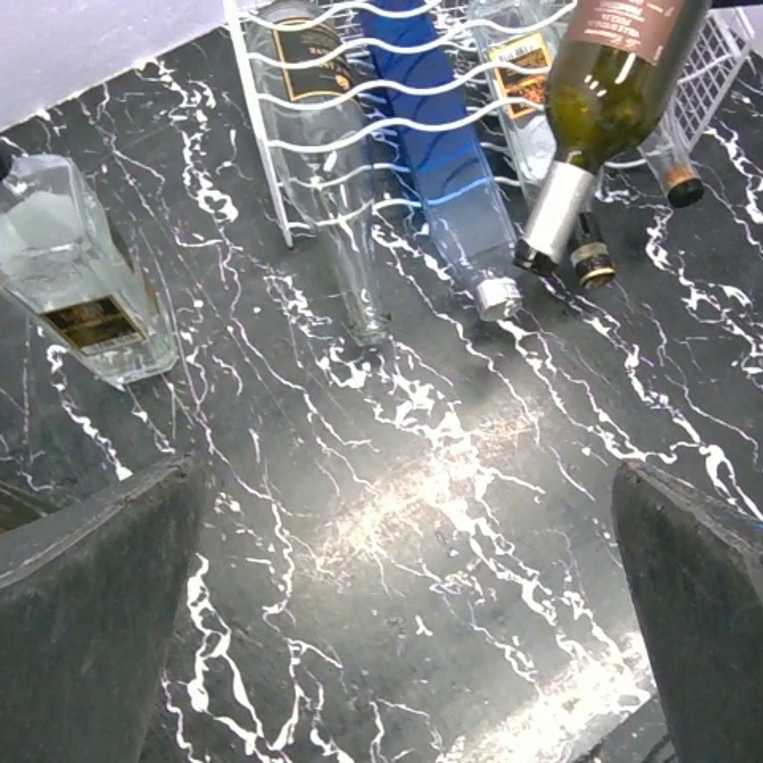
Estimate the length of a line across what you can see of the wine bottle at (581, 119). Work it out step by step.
Actual span ≈ 5.8 cm
Edge pixels: (547, 104), (637, 144)
Apparent span = √((637 − 547)² + (144 − 104)²) = 98 px
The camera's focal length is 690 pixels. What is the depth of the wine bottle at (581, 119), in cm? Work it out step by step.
Distance = focal length × actual span / apparent span = 690 × 5.8 / 98 = 40.8 cm
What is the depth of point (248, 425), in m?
0.535
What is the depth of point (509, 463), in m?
0.533
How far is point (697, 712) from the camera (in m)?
0.107
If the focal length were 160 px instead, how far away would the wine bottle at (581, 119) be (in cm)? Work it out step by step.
Distance = focal length × actual span / apparent span = 160 × 5.8 / 98 = 9.5 cm
